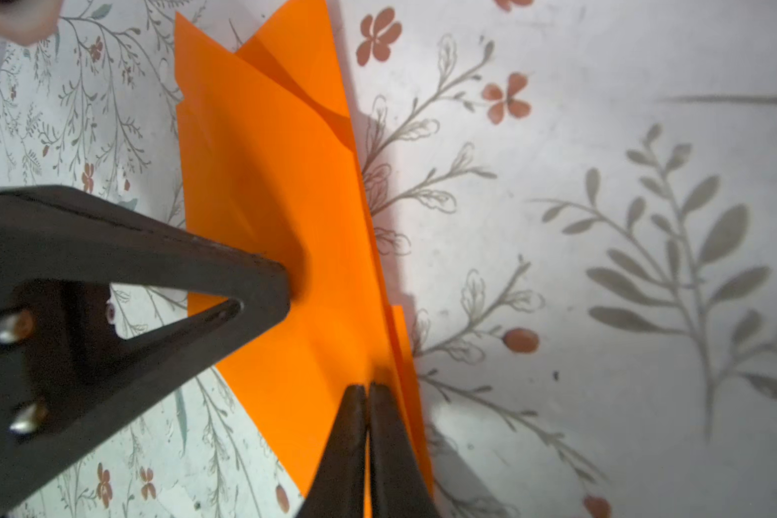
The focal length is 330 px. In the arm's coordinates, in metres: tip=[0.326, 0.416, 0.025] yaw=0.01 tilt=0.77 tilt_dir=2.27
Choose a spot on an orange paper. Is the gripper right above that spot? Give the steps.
Orange paper: at (273, 190)
Going straight down, the gripper lands at: (375, 397)
Offset right in the image ≈ -0.036 m
Offset up in the image ≈ 0.060 m
Image right, in the arm's axes = (cos(yaw), sin(yaw)) = (cos(0.01), sin(0.01)) = (1.000, 0.010)
Image up, in the arm's axes = (-sin(yaw), cos(yaw)) = (-0.010, 1.000)
Move = offset right × image right + offset up × image up = -0.036 × (1.000, 0.010) + 0.060 × (-0.010, 1.000) = (-0.037, 0.060) m
New position = tip + move = (0.326, 0.416) + (-0.037, 0.060) = (0.289, 0.476) m
Distance to move = √((-0.037)² + 0.060²) = 0.070 m
Lined up (within 0.02 m)? 0.070 ≥ 0.02, so no
